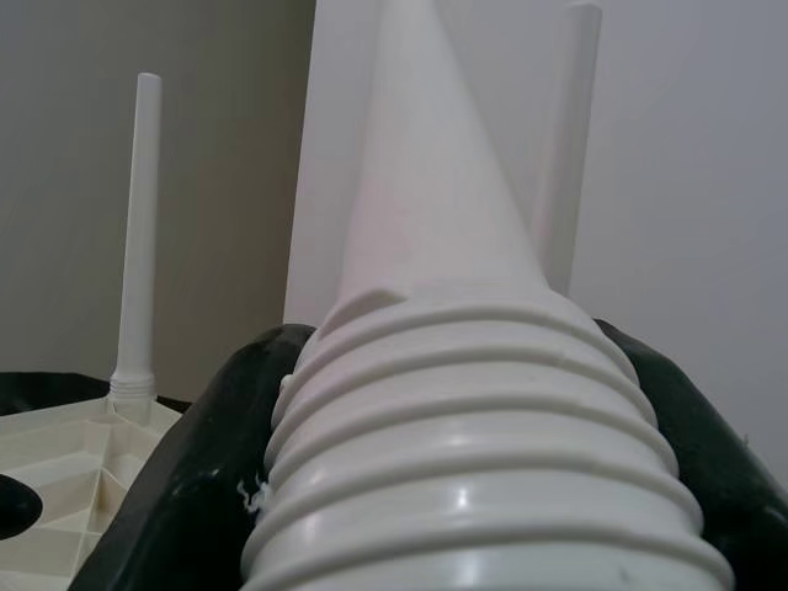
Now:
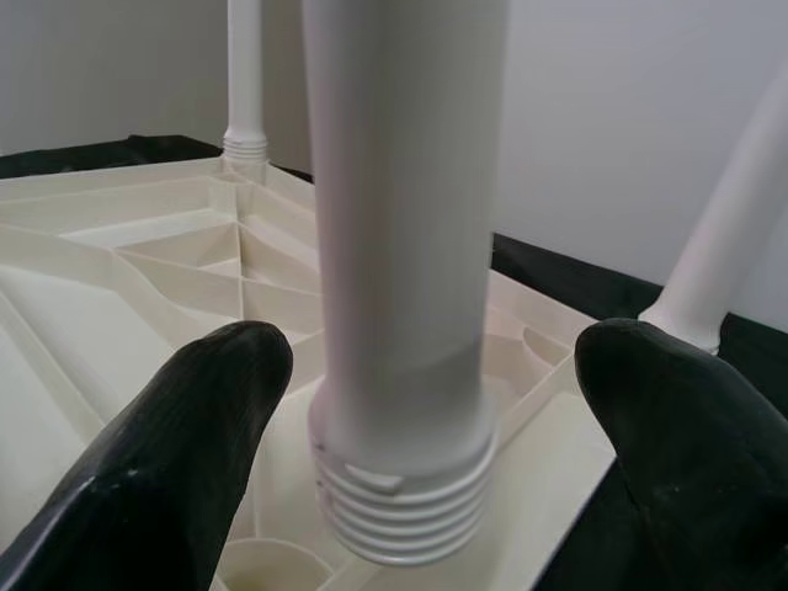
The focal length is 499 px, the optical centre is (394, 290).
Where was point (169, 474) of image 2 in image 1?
on the gripper
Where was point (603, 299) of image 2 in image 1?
hidden
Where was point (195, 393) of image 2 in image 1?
on the gripper
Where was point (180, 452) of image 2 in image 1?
on the gripper
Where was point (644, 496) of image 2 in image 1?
on the gripper
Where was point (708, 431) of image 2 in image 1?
on the gripper
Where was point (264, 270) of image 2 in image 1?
hidden
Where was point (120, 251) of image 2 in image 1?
out of view
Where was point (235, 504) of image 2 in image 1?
on the gripper
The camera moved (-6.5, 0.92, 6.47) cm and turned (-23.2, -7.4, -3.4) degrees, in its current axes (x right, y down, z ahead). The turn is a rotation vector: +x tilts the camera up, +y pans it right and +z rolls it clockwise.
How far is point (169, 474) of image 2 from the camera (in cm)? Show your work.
Match in image 1: it moves with the camera, so can't triangulate
Depth ≈ 6.0 cm
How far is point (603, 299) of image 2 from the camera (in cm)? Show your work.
Match in image 1: hidden, so can't triangulate
Depth ≈ 41.6 cm
